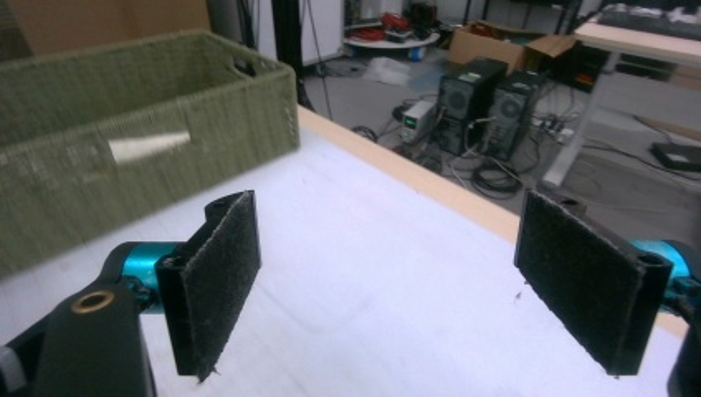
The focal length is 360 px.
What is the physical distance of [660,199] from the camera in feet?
5.018

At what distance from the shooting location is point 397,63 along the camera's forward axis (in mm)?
2682

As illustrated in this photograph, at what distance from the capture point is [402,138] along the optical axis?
182.1 centimetres

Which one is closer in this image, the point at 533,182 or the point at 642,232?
the point at 642,232

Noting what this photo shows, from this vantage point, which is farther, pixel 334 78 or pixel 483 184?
pixel 334 78

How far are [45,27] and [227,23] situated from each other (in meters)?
0.948

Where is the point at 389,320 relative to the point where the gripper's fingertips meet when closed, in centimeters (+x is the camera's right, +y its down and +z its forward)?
(2.6, 10.3, 20.9)

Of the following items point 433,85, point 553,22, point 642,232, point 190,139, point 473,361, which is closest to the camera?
point 473,361

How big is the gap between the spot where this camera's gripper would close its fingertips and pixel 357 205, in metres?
0.330

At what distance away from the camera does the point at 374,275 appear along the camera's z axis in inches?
14.18

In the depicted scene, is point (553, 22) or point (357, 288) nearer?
point (357, 288)

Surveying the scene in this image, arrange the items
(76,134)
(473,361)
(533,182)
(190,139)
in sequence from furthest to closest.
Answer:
(533,182)
(190,139)
(76,134)
(473,361)

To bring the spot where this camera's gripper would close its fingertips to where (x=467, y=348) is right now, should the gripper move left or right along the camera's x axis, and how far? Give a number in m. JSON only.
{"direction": "right", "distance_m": 0.090}

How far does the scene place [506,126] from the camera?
1.626 metres

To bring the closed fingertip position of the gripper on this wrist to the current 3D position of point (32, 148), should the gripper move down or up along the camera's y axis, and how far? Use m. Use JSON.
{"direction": "up", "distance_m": 0.050}

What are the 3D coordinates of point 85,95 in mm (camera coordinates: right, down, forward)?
(-396, -154, 532)

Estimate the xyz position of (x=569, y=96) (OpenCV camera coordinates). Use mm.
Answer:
(1439, -663, 2340)

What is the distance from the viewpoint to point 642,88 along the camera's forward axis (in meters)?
1.433

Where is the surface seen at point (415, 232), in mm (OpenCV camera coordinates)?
(75, 39, 409)

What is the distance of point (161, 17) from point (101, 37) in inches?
10.79

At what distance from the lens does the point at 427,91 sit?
94.65 inches

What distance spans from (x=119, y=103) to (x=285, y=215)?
36.8 cm

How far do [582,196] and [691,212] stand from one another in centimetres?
41.4

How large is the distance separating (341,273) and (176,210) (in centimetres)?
21.8

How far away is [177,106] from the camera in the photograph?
38.6 centimetres

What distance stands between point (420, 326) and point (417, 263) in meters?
0.072

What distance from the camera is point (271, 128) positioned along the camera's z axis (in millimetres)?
486
